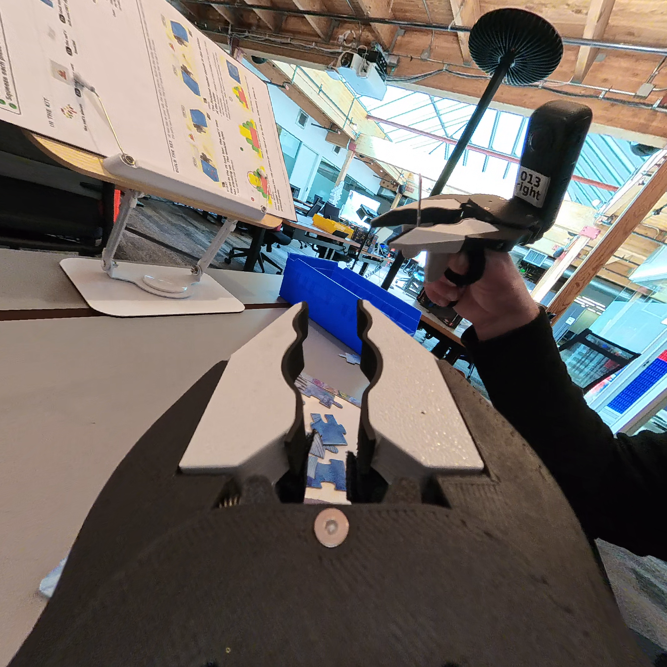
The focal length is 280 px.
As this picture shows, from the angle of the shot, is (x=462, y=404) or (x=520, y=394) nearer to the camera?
(x=462, y=404)

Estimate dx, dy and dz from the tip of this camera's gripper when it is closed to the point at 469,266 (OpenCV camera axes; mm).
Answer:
(130, -48, 116)

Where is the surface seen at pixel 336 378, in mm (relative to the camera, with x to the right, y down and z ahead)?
(5, 71, 448)

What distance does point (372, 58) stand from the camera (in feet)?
12.26

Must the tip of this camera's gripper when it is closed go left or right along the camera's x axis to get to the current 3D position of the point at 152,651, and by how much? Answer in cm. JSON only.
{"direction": "left", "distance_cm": 2.4}

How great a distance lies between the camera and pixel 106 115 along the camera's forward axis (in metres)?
0.30

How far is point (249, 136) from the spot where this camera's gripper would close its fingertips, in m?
0.49

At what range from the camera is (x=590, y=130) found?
3094mm

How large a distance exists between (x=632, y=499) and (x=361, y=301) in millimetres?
363

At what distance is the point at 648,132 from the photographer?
2.80 m

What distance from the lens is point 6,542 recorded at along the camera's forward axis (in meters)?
0.15

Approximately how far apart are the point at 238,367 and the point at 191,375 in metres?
0.26

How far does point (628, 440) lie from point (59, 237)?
172.4 centimetres

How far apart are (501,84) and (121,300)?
480.4 centimetres

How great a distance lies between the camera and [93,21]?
313 mm

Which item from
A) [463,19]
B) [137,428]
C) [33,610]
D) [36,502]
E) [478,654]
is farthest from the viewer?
[463,19]

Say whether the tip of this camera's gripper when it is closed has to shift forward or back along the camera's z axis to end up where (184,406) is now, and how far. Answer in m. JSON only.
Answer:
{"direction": "back", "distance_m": 0.074}

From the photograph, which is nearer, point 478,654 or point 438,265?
point 478,654

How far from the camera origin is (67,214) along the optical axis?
1.06m

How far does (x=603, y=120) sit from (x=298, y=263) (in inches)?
170.10

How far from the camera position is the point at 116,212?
8.855ft

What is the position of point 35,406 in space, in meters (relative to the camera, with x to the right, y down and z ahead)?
(-0.232, 0.057, 0.218)

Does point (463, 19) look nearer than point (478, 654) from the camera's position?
No

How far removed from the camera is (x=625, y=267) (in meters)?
4.95

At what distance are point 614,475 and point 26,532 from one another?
48.8cm

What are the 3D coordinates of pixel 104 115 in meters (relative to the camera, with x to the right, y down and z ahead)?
(-0.248, -0.236, 0.303)

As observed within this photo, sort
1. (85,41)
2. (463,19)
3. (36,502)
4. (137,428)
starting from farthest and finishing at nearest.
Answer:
(463,19), (85,41), (137,428), (36,502)
